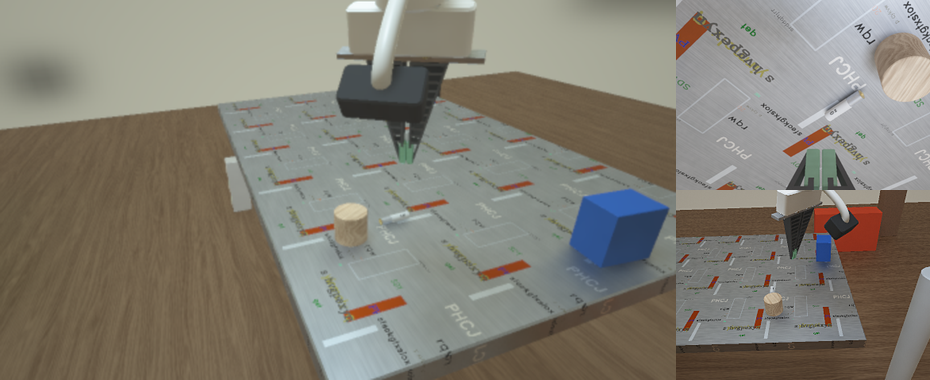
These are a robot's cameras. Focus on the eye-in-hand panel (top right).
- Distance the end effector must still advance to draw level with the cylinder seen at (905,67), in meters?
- Still 0.079 meters.
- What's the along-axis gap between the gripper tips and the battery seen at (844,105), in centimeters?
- 12.2 centimeters from the fingertips.
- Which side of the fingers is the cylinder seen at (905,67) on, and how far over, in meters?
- Estimate: 0.063 meters right.
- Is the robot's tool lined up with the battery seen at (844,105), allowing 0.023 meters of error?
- nope
